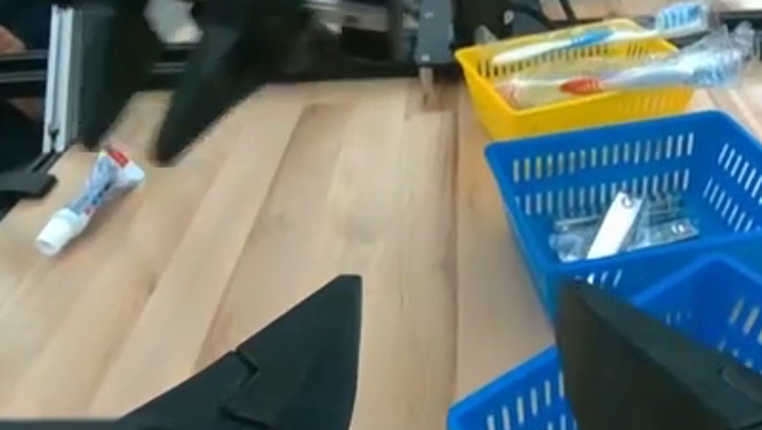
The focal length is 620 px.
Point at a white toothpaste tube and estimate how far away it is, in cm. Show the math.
Position in the image: (116, 174)
Endpoints: (39, 248), (128, 159)
Size in pixels = √((128 - 39)² + (248 - 159)²) = 126 px
Actual size ≈ 9.2 cm
Depth = focal length · actual size / size in pixels = 620 · 9.2 / 126 = 45.3 cm
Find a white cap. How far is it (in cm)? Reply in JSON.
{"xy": [61, 229], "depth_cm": 39.9}
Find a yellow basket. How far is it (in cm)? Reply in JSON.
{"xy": [622, 105], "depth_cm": 41.3}
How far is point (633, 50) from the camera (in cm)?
46.4
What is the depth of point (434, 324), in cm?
33.1
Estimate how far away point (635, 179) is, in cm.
38.4
